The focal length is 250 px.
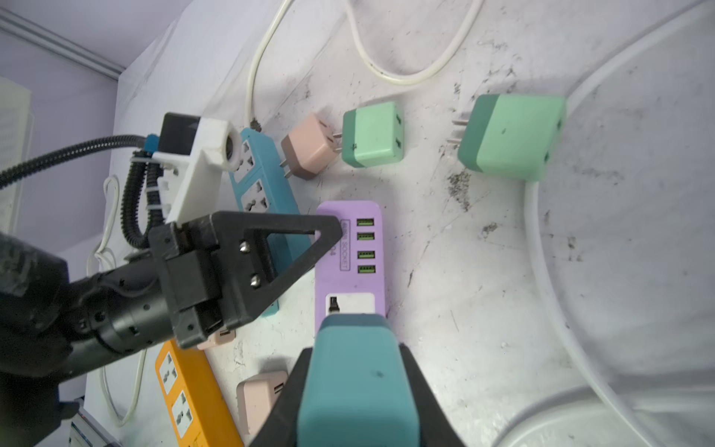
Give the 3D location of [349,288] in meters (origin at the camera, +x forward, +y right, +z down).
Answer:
(0.172, -0.003, 0.046)

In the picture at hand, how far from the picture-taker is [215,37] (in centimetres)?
38.9

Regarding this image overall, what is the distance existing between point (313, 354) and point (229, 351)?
0.920ft

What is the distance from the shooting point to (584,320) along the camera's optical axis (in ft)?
0.460

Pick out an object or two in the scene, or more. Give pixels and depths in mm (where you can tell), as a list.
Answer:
- teal plug (358, 379): 64 mm
- socket (350, 304): 171 mm
- white cord (535, 248)
- blue power strip (263, 185): 246 mm

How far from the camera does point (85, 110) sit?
595 mm

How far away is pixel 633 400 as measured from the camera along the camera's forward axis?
0.128 metres

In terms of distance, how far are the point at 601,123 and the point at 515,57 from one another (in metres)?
0.067

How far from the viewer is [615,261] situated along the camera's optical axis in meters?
0.136

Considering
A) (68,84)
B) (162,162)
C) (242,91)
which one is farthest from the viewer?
(68,84)

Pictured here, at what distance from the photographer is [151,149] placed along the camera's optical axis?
18.7cm

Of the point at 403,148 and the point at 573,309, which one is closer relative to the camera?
the point at 573,309

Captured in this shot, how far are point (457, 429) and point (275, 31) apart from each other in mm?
412

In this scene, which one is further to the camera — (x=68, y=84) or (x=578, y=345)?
(x=68, y=84)

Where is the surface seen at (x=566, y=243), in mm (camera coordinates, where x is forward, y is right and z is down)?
(148, 125, 15)

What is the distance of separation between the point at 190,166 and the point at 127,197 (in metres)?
0.063

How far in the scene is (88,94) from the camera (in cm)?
60.3

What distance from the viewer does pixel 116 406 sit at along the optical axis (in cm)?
43.6
